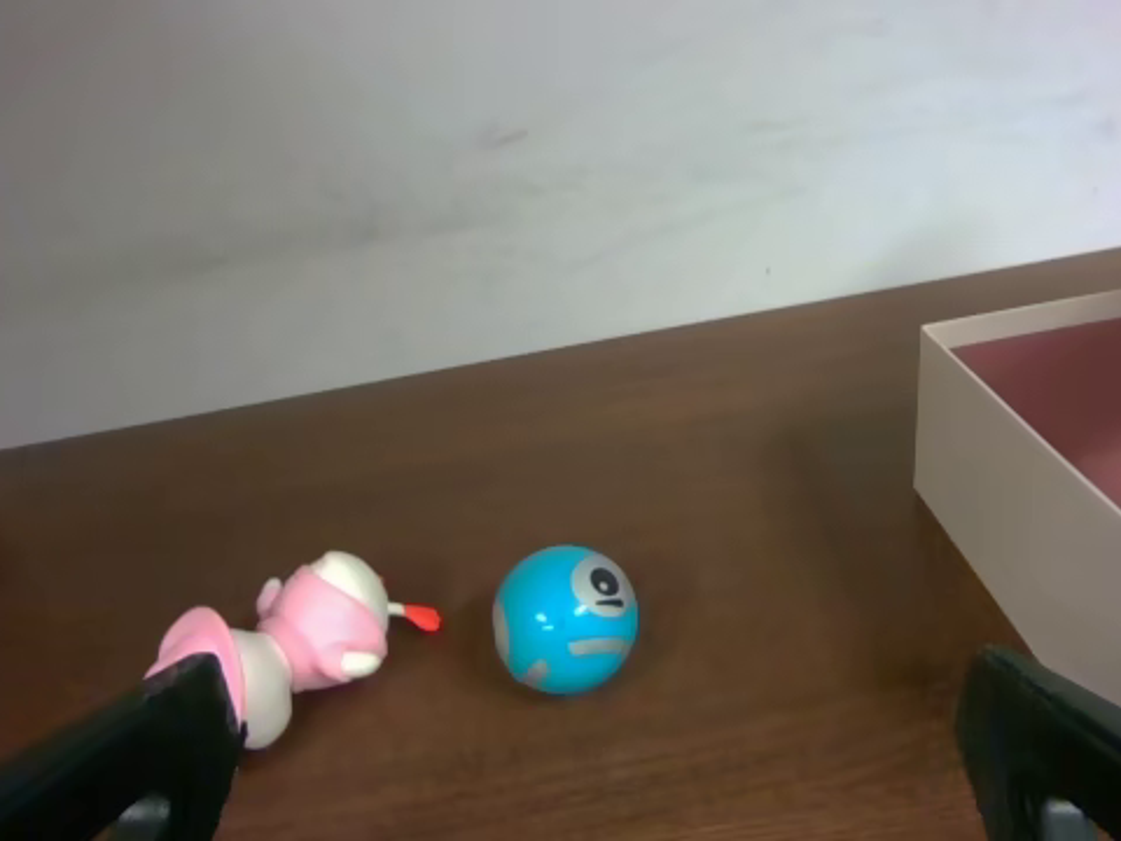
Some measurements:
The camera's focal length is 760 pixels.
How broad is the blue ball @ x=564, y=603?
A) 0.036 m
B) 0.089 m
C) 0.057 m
C)
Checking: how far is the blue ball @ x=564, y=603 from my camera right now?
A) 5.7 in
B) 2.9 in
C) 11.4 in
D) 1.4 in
C)
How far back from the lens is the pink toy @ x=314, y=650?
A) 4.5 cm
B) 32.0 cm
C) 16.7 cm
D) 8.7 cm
B)
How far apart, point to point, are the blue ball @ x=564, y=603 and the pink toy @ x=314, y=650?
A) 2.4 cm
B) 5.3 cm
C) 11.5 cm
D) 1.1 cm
C)
